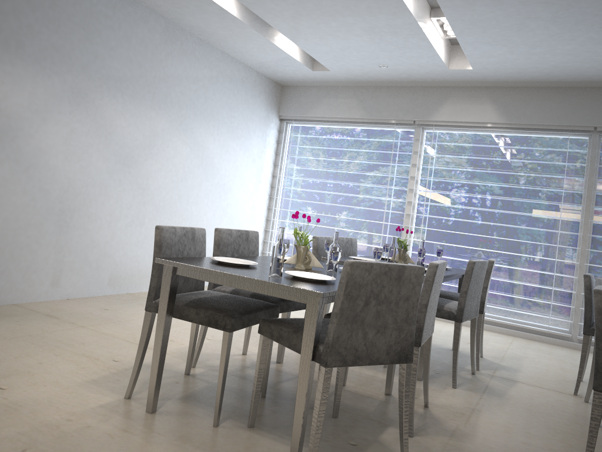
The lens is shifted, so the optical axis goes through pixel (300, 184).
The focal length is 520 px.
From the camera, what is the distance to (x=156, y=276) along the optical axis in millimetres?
2317

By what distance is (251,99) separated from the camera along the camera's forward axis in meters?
6.06

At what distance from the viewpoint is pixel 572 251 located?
16.7 ft

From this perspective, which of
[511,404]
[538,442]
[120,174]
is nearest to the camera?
[538,442]

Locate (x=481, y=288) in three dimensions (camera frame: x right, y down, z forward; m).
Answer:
(1.20, 0.68, 3.44)

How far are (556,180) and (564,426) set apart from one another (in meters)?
3.13

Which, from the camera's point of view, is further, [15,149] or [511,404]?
[15,149]

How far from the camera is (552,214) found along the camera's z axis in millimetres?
5223

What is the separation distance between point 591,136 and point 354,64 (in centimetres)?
244

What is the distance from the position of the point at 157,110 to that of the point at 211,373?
2.73 m

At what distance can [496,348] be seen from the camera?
441 cm

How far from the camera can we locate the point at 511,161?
5.45 m

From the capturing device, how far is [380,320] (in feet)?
6.27

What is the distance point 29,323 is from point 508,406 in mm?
2877

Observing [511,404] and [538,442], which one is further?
[511,404]

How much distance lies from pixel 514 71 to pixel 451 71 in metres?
0.58

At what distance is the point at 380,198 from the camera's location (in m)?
6.06

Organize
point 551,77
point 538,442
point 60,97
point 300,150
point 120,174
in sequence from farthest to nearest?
point 300,150 > point 551,77 > point 120,174 > point 60,97 > point 538,442

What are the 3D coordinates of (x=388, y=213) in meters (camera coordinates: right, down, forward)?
(1.01, 0.33, 6.00)

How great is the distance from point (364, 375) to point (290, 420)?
93 cm

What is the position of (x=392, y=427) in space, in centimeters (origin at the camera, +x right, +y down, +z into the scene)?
(41, 109, 234)

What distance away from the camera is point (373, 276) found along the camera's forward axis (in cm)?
186

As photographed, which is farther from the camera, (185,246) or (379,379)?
(379,379)
